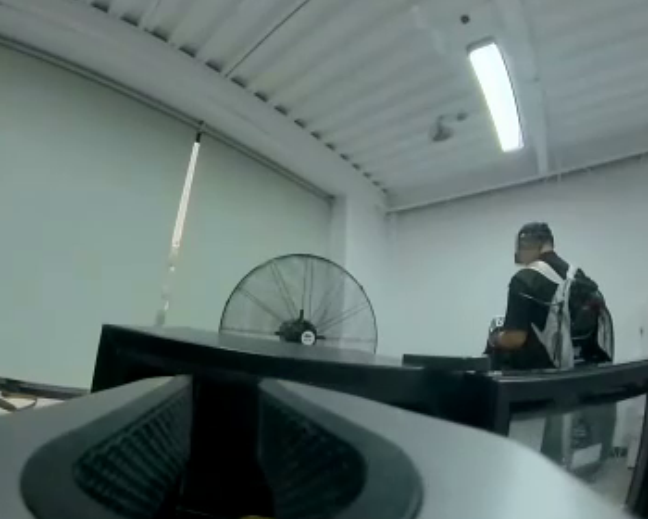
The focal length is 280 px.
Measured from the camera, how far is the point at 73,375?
1141 millimetres

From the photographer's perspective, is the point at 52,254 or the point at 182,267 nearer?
the point at 52,254

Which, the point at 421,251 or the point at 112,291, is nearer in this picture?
the point at 112,291

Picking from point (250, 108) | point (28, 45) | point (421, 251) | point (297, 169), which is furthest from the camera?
point (421, 251)

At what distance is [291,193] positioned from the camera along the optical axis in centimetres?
278.5

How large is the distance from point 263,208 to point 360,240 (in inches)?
50.41

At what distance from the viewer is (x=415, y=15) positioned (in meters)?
1.489

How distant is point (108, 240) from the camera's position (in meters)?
1.368

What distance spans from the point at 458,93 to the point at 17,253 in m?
3.307

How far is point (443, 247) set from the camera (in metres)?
3.516

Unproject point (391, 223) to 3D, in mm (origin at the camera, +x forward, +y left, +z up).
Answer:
(3967, -930, 483)

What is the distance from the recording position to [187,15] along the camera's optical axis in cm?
130.9

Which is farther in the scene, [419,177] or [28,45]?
[419,177]

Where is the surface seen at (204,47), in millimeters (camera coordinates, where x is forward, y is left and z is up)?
(1579, 750, 1552)

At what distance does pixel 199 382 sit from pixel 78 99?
2.091m

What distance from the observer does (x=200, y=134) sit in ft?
6.480

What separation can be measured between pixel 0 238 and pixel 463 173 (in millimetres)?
4286

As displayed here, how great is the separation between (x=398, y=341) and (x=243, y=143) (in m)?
2.862

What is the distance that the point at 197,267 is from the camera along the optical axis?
188.8 cm

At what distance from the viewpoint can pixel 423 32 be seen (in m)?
1.611

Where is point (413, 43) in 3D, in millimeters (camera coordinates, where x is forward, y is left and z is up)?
(1698, -713, 1431)

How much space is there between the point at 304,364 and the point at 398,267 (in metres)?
3.648

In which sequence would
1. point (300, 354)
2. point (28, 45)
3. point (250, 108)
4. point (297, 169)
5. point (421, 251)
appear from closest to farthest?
point (300, 354)
point (28, 45)
point (250, 108)
point (297, 169)
point (421, 251)
